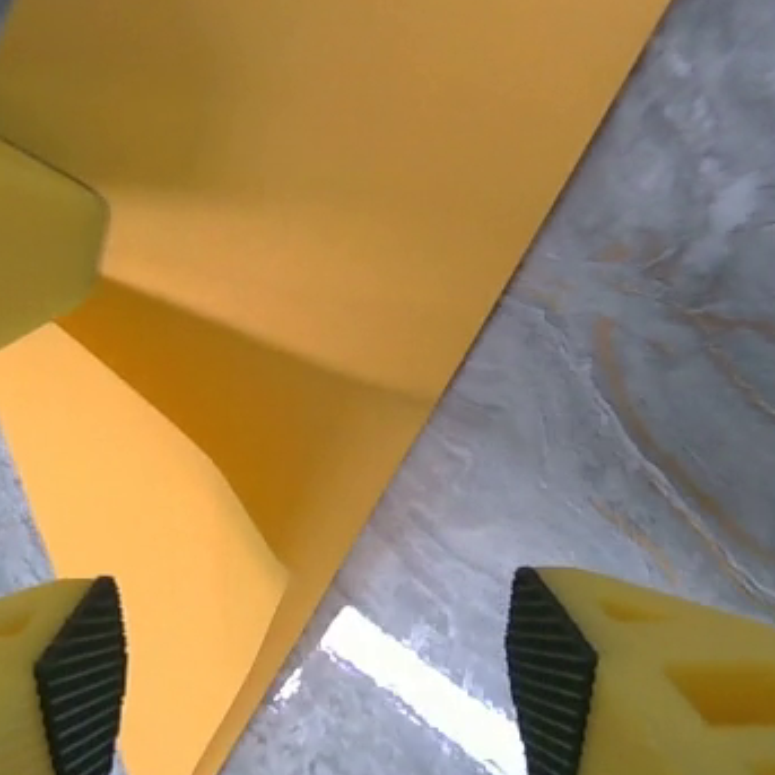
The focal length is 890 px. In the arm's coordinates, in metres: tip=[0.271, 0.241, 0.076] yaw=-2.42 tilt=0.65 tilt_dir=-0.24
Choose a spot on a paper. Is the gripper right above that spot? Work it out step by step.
Paper: at (331, 25)
Where the gripper would land: (461, 511)
Error right in the image ≈ -0.016 m
Error up in the image ≈ 0.083 m
Image right, in the arm's axes = (cos(yaw), sin(yaw)) = (cos(-2.42), sin(-2.42)) = (-0.751, -0.661)
Image up, in the arm's axes = (-sin(yaw), cos(yaw)) = (0.661, -0.751)
Move = error right * image right + error up * image up = -0.016 * (-0.751, -0.661) + 0.083 * (0.661, -0.751) = (0.067, -0.052) m
Goal = tip + move = (0.271, 0.241) + (0.067, -0.052) = (0.338, 0.189) m
Distance to move = sqrt(0.067^2 + (-0.052)^2) = 0.085 m
Lined up (within 0.02 m)? 0.085 >= 0.02, so no
